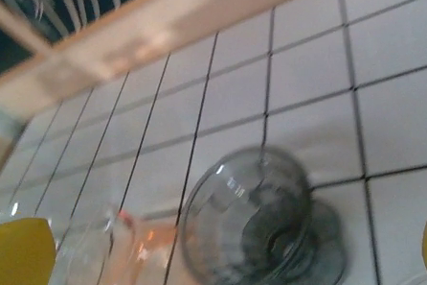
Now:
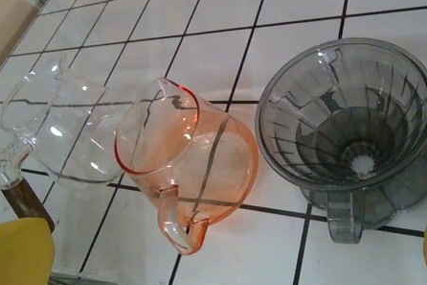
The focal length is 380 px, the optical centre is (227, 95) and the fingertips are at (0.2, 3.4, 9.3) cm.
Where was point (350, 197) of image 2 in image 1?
out of view
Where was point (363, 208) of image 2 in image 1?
out of view
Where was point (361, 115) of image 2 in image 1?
[272, 211]
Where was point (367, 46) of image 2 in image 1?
[256, 152]
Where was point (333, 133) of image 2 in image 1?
[255, 232]
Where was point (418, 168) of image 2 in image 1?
[334, 248]
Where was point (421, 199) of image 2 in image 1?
[341, 274]
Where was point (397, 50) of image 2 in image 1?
[279, 152]
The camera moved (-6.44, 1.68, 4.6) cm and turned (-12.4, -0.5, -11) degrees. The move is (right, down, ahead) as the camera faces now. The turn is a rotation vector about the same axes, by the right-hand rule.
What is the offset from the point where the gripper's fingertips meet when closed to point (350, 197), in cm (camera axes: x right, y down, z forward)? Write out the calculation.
Match in image 1: out of view, so can't triangulate
Depth ≈ 20.4 cm
Right of the camera = (x - centre x) × depth / focal length = (350 - 227) × 20.4 / 380 = 6.6 cm
Down from the camera = (y - centre y) × depth / focal length = (197 - 95) × 20.4 / 380 = 5.5 cm
From the fingertips = (right, down, depth) - fingertips = (6.6, 5.5, 20.4) - (0.2, 3.4, 9.3) = (6.4, 2.1, 11.1) cm
Between the fingers? no
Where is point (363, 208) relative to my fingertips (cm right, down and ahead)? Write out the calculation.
Match in image 1: out of view, so can't triangulate
Depth ≈ 22.8 cm
Right of the camera = (x - centre x) × depth / focal length = (363 - 227) × 22.8 / 380 = 8.2 cm
Down from the camera = (y - centre y) × depth / focal length = (208 - 95) × 22.8 / 380 = 6.8 cm
From the fingertips = (right, down, depth) - fingertips = (8.2, 6.8, 22.8) - (0.2, 3.4, 9.3) = (8.0, 3.4, 13.5) cm
Between the fingers? no
